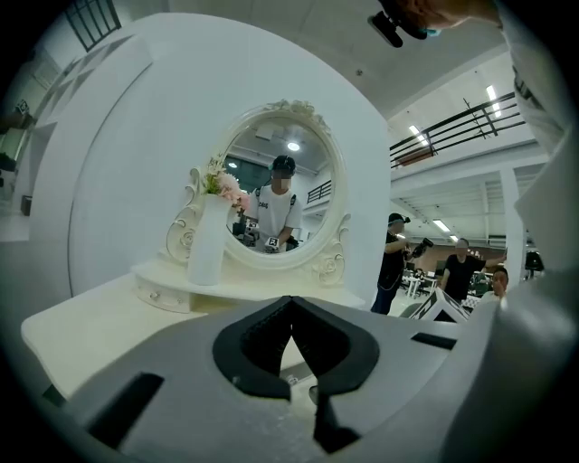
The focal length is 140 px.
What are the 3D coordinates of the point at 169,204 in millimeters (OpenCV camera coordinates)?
(-382, -80, 353)

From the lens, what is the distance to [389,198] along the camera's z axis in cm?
66.6

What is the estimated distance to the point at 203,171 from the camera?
377mm

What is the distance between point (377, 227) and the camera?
2.040 ft

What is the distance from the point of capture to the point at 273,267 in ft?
1.459

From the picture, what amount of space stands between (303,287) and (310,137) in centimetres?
61.2

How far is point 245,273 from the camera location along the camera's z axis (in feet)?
1.382

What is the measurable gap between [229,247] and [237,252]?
31 millimetres

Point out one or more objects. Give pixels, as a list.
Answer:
- mirror (276, 194)

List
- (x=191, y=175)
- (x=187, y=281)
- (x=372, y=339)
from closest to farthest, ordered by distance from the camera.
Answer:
(x=372, y=339) < (x=187, y=281) < (x=191, y=175)

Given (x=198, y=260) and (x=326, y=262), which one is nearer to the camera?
(x=198, y=260)

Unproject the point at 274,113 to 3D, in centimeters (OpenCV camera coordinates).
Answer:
(-5.6, -45.8, 44.0)

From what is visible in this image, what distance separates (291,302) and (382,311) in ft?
6.253

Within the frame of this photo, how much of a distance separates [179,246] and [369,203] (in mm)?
791

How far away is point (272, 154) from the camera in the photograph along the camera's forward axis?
19.35 inches

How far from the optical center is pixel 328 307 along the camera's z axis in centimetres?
8.7

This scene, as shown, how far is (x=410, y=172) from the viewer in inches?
81.21

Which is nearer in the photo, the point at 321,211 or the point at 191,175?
the point at 191,175
